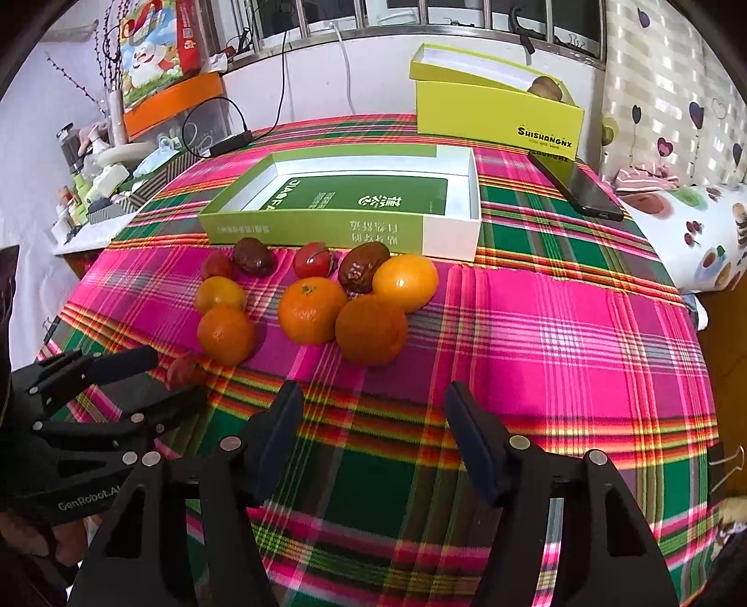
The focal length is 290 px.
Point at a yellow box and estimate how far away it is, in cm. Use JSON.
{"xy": [473, 95], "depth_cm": 32.2}
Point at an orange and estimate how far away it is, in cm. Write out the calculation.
Location: (309, 306)
Endpoints: (298, 343), (321, 277)
Span in pixels = sqrt((321 - 298)^2 + (343 - 277)^2) = 70 px
Physical span: about 3.9 cm
Depth = focal length * physical span / span in pixels = 290 * 3.9 / 70 = 16.2 cm
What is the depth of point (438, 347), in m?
0.157
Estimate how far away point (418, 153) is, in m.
0.273
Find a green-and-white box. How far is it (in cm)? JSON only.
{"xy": [408, 197], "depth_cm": 25.8}
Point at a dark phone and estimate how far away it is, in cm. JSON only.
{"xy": [574, 184], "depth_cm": 25.7}
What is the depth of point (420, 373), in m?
0.149
